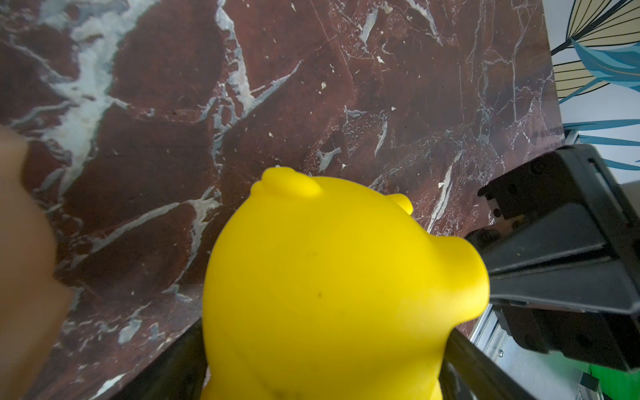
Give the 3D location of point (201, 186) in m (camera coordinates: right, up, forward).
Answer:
(-0.071, 0.007, 0.136)

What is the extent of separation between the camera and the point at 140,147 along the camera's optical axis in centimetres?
12.0

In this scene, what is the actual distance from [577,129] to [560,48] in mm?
164

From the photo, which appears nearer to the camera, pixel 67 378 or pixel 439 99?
pixel 67 378

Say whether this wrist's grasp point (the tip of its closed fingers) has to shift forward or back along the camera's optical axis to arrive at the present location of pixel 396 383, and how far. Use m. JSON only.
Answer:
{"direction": "back", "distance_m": 0.029}

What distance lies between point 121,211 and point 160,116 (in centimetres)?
5.2

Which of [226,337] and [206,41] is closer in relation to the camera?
[226,337]

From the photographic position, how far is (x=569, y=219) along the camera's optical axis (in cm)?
10.4

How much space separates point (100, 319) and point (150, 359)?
3.4cm

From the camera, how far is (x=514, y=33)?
312 mm

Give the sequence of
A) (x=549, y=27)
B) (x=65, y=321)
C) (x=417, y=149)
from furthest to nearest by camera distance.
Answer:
(x=549, y=27) → (x=417, y=149) → (x=65, y=321)

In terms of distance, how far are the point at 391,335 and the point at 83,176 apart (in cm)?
15.2

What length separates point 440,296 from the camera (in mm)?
72

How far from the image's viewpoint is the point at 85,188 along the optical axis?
11.1cm

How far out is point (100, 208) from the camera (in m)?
0.114

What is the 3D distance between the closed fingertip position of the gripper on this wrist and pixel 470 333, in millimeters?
314

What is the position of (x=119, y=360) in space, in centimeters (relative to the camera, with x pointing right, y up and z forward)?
(-10.8, -8.2, 12.1)

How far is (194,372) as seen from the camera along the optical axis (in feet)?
0.269

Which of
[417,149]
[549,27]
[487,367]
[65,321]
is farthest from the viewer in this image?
[549,27]

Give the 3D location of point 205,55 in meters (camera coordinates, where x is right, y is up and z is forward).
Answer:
(-0.067, 0.079, 0.132)

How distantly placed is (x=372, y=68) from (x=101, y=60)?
18.0 centimetres

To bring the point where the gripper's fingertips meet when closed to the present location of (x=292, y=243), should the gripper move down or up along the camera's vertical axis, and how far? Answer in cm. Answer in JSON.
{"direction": "up", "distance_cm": 3.7}

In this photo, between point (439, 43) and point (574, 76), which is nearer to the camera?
point (439, 43)

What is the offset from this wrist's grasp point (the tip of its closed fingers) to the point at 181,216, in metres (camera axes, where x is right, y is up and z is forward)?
(-0.081, 0.041, 0.036)

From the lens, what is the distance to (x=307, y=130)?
6.58 inches

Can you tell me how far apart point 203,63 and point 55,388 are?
6.88 inches

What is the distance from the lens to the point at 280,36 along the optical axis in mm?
154
